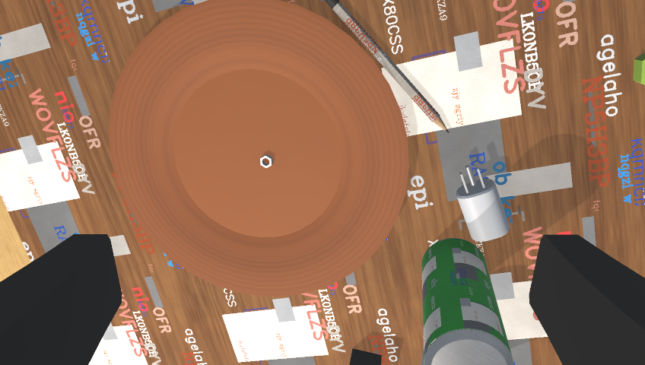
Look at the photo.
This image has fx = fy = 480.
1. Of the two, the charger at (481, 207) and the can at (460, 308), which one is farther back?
charger
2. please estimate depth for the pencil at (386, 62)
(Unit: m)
0.365
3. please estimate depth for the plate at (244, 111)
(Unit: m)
0.402
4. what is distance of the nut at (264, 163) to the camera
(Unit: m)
0.411
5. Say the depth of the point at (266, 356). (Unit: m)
0.487
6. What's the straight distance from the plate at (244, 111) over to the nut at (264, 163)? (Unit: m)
0.047
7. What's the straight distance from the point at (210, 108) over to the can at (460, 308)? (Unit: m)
0.251
